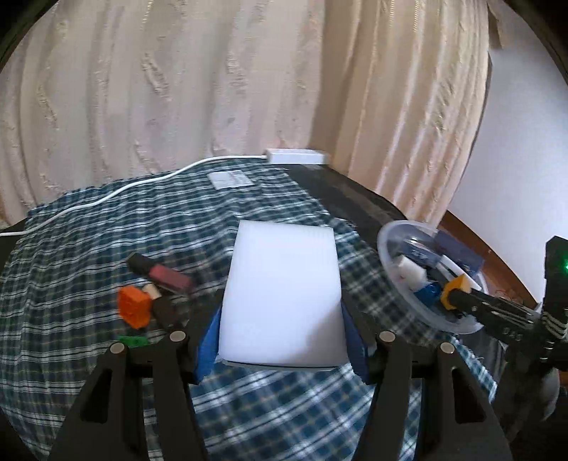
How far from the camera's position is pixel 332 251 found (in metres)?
0.12

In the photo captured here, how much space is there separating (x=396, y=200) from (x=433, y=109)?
458 mm

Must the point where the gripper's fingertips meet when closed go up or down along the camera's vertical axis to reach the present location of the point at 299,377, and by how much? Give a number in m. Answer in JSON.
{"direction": "down", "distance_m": 0.089}

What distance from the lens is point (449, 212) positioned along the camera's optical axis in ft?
6.54

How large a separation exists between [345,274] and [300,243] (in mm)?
164

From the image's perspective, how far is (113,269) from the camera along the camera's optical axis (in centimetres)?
21.6

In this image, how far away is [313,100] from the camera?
0.48 meters

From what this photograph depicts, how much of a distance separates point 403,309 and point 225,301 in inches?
9.17

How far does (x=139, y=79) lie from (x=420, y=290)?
1.889 ft

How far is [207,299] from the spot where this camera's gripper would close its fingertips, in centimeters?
11.8

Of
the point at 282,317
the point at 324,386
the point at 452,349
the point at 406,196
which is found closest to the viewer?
the point at 452,349

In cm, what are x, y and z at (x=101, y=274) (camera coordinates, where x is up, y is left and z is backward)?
(-4.7, 22.6, -20.4)

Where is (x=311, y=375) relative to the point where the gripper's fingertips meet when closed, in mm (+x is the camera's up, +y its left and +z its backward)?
(-89, -28, -36)

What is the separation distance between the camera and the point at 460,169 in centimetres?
96.3

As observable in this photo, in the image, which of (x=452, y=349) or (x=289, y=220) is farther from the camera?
(x=289, y=220)

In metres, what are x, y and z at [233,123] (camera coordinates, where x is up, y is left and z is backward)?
(0.251, 0.104, -0.427)

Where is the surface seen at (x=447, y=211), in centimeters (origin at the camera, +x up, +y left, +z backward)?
(30.8, -197.8, -201.0)

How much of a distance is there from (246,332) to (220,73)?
44.1cm

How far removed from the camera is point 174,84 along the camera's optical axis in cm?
30.4

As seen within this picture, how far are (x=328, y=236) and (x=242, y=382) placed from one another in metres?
0.14

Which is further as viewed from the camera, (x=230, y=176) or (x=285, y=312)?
(x=230, y=176)

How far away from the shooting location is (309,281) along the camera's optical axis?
0.11 m

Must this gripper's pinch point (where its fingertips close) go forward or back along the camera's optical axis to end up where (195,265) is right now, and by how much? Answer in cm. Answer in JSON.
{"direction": "forward", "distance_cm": 11.7}

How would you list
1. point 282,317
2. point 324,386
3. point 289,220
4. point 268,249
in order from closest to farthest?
point 282,317, point 268,249, point 324,386, point 289,220

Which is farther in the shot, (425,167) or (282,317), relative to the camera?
(425,167)

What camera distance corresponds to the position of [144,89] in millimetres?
281

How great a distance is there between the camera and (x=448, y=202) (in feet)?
3.65
